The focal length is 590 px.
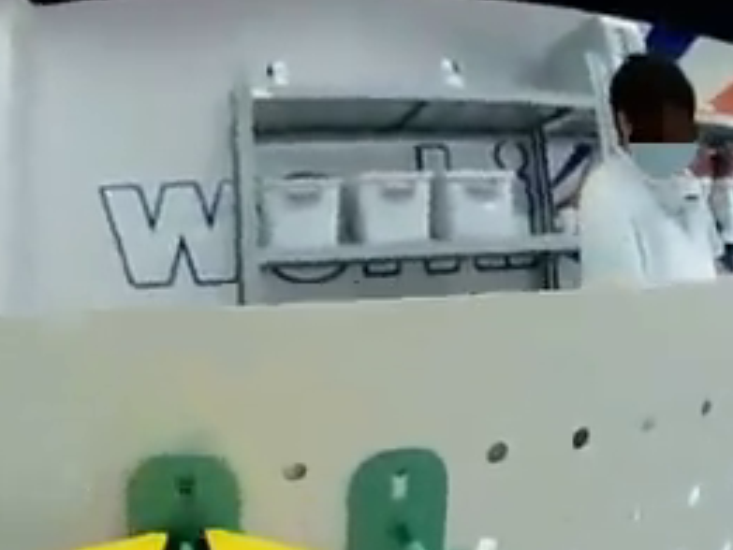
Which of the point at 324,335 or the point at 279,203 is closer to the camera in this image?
the point at 324,335

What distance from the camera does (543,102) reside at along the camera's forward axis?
7.641ft

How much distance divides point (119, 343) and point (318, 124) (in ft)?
7.588

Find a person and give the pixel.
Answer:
(650,200)

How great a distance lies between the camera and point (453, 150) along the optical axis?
2.764m

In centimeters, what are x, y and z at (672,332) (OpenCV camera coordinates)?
(9.2, 1.7, 15.8)

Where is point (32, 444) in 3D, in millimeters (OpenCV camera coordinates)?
(-74, 41, 117)

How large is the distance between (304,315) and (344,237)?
203.2cm

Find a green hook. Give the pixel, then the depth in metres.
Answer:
(183, 500), 0.124 metres

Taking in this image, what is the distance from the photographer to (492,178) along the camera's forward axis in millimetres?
2169

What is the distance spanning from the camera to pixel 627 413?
0.505 feet

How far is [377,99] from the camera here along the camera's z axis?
6.979ft

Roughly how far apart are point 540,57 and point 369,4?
97.5cm

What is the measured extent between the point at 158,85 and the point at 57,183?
0.641 meters

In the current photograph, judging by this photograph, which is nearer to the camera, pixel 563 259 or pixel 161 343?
pixel 161 343

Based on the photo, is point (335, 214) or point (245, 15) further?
point (245, 15)

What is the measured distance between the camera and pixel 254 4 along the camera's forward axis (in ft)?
8.545

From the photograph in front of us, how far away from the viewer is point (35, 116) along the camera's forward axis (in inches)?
90.42

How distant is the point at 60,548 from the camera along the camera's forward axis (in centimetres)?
11.7
